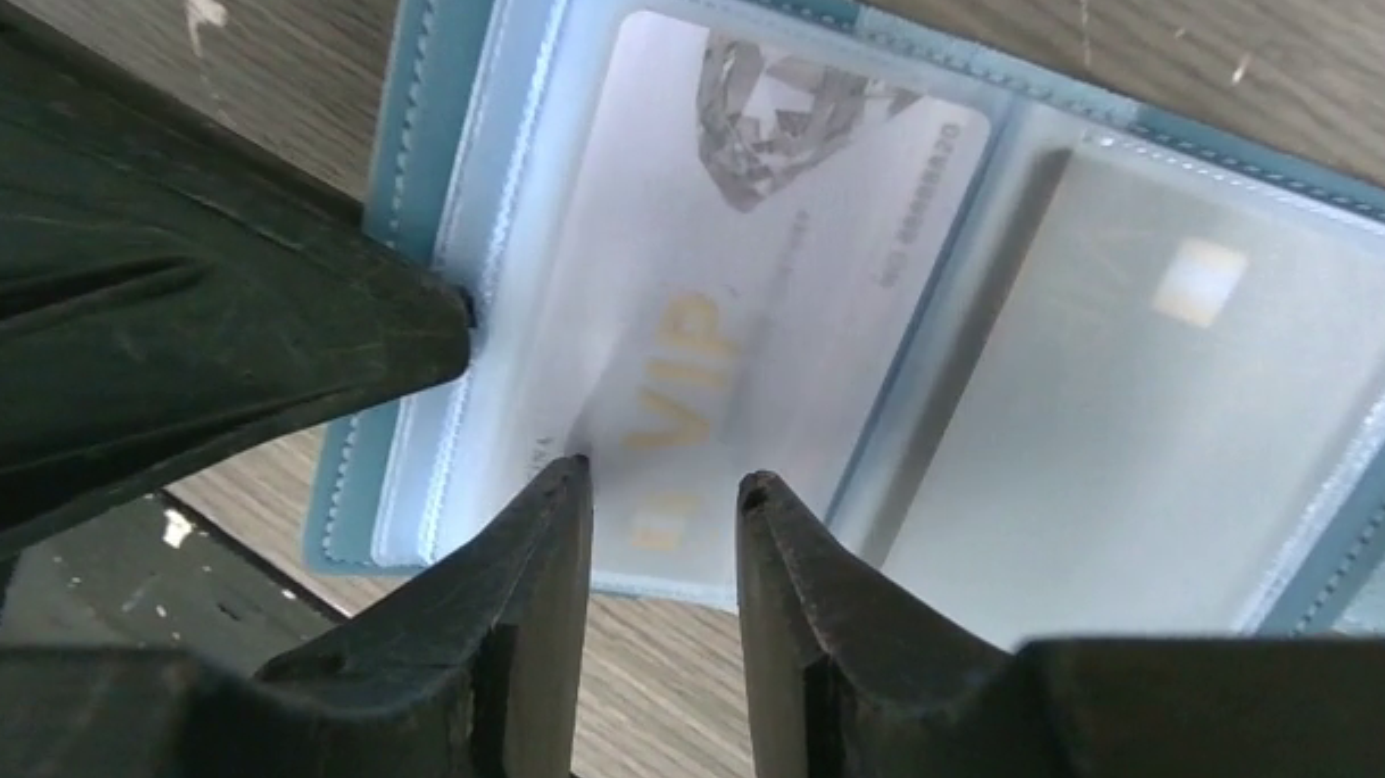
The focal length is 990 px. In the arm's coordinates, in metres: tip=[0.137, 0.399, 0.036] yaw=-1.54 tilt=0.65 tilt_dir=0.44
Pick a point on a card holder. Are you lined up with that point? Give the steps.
Card holder: at (1110, 353)
Where the gripper would land if it went straight down: (662, 487)
Error right in the image ~ 0.063 m
Error up in the image ~ 0.022 m
Image right, in the arm's axes = (cos(yaw), sin(yaw)) = (cos(-1.54), sin(-1.54)) = (0.031, -1.000)
Image up, in the arm's axes = (-sin(yaw), cos(yaw)) = (1.000, 0.031)
Move = error right * image right + error up * image up = 0.063 * (0.031, -1.000) + 0.022 * (1.000, 0.031) = (0.024, -0.062) m
Target = tip + move = (0.137, 0.399) + (0.024, -0.062) = (0.161, 0.337) m
Distance to move = sqrt(0.024**2 + (-0.062)**2) = 0.066 m
Lined up (within 0.02 m)? 0.066 >= 0.02, so no
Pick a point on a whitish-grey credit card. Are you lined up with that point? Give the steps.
Whitish-grey credit card: at (774, 176)
Where the gripper would land if it went straight down: (662, 487)
Error right in the image ~ 0.016 m
Error up in the image ~ 0.048 m
Image right, in the arm's axes = (cos(yaw), sin(yaw)) = (cos(-1.54), sin(-1.54)) = (0.031, -1.000)
Image up, in the arm's axes = (-sin(yaw), cos(yaw)) = (1.000, 0.031)
Move = error right * image right + error up * image up = 0.016 * (0.031, -1.000) + 0.048 * (1.000, 0.031) = (0.048, -0.015) m
Target = tip + move = (0.137, 0.399) + (0.048, -0.015) = (0.185, 0.384) m
Distance to move = sqrt(0.048**2 + (-0.015)**2) = 0.050 m
Lined up (within 0.02 m)? 0.050 >= 0.02, so no
